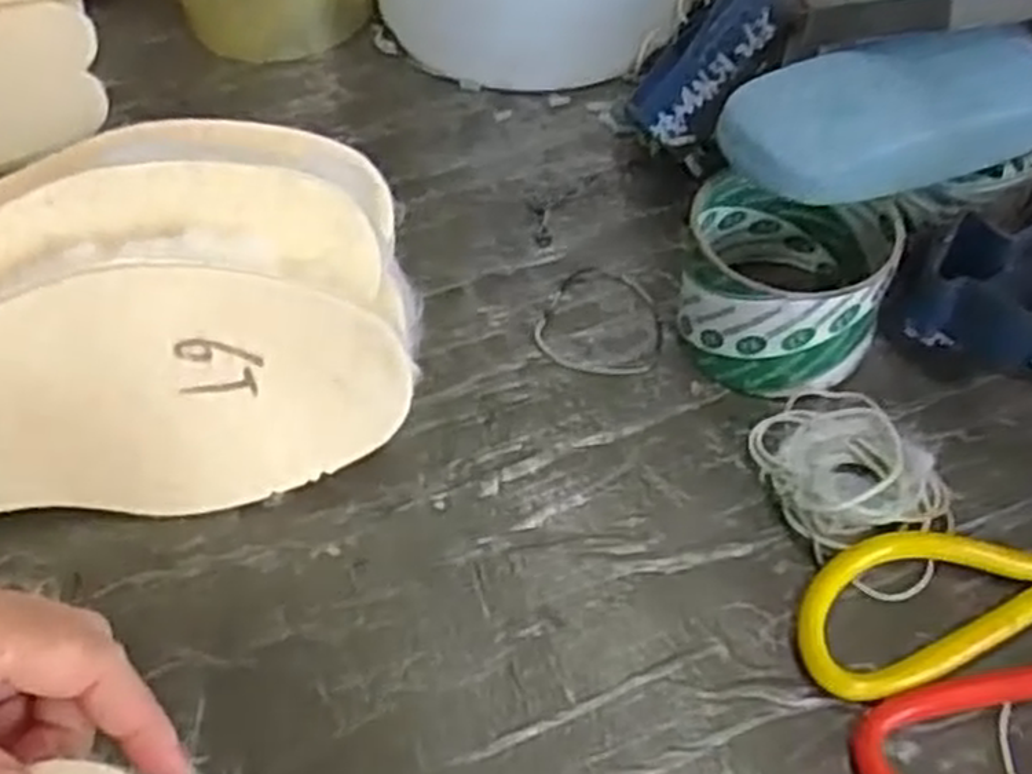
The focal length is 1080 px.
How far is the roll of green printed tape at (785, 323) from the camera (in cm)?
44.5
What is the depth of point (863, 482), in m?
0.399
